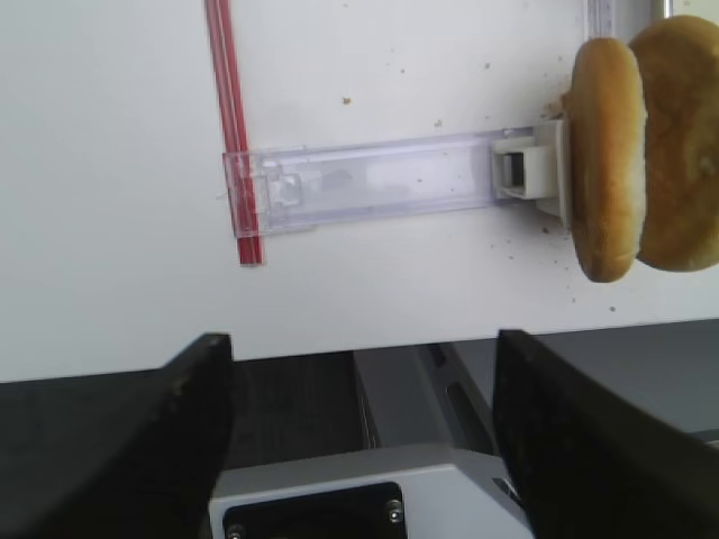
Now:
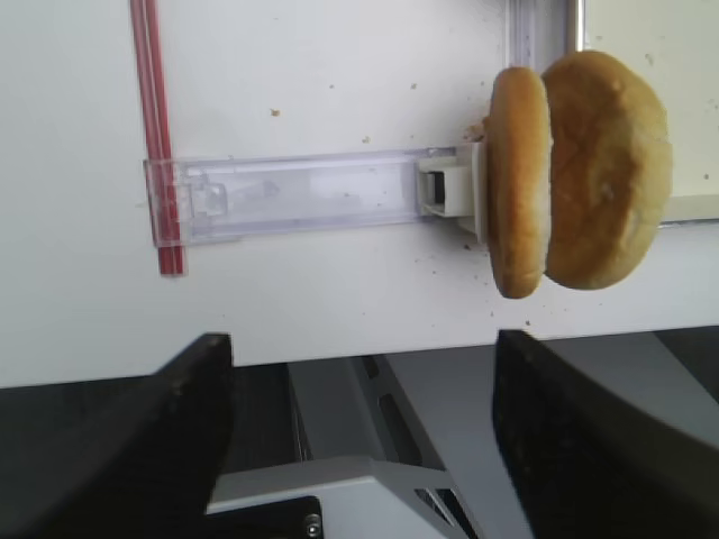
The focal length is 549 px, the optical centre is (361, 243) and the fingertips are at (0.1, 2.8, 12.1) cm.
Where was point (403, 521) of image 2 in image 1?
[484, 510]
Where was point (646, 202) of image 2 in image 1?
out of view
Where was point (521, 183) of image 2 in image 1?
[614, 160]
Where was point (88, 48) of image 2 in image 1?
[167, 49]
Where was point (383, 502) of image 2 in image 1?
[464, 490]
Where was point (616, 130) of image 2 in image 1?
[716, 100]
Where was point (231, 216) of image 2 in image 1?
[307, 205]
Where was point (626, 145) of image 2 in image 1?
out of view
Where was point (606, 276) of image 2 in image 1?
[706, 257]
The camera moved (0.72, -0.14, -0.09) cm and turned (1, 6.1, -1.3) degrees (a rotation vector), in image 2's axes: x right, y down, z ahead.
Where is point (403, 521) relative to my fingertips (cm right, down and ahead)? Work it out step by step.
Match in image 1: (484, 510)
Lens distortion: small, but there's too little parallax to triangulate reliably
Depth by eye ≈ 27.8 cm
Right of the camera = (x - centre x) * depth / focal length = (403 - 361) * 27.8 / 549 = 2.1 cm
Down from the camera = (y - centre y) * depth / focal length = (521 - 243) * 27.8 / 549 = 14.1 cm
Offset = (right, down, depth) - fingertips = (2.1, 14.1, 27.8) - (0.1, 2.8, 12.1) = (2.0, 11.3, 15.7) cm
Between the fingers? no
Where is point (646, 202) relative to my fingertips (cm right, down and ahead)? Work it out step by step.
Match in image 1: out of view, so can't triangulate
Depth by eye ≈ 17.3 cm
Right of the camera = (x - centre x) * depth / focal length = (646 - 361) * 17.3 / 549 = 9.0 cm
Down from the camera = (y - centre y) * depth / focal length = (202 - 243) * 17.3 / 549 = -1.3 cm
Offset = (right, down, depth) - fingertips = (9.0, -1.3, 17.3) - (0.1, 2.8, 12.1) = (8.9, -4.1, 5.2) cm
Between the fingers? no
